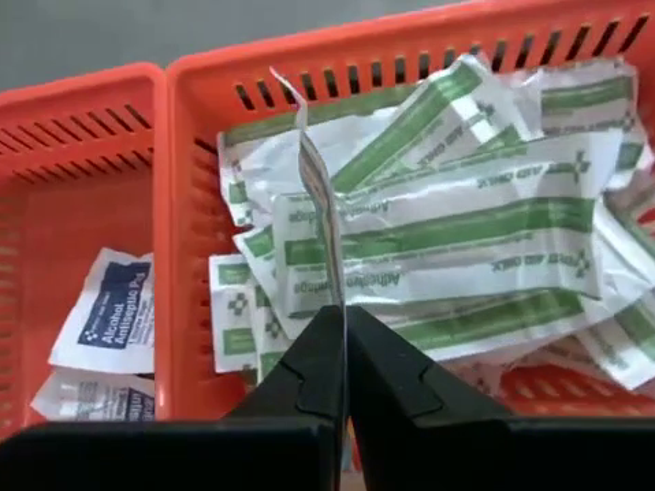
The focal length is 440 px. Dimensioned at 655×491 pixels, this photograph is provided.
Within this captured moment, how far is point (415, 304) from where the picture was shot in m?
0.115

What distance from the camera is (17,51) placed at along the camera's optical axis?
211 millimetres

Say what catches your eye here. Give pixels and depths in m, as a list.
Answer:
- strip packet [316,224]: 0.121 m
- red tray [186,163]: 0.126 m

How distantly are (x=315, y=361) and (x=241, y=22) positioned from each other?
0.559 feet

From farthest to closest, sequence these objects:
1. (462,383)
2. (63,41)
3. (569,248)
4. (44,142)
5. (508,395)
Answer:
(63,41) > (44,142) > (508,395) > (569,248) > (462,383)

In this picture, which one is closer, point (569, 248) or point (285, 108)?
point (569, 248)

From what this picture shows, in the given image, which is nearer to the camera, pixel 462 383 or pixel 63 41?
pixel 462 383

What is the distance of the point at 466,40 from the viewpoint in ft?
0.392

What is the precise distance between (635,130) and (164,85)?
12.9cm

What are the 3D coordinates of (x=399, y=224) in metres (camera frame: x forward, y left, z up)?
(0.115, -0.018, 0.005)

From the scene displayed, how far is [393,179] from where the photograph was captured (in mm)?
116

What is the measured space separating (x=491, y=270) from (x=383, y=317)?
29 mm

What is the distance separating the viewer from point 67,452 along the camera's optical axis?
0.113 feet

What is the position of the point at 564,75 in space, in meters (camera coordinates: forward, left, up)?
(0.127, -0.066, 0.047)

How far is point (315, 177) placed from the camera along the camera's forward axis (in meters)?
0.116

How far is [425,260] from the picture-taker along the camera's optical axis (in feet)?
0.375

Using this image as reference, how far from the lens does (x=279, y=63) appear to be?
0.410 feet

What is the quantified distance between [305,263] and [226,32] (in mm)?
129
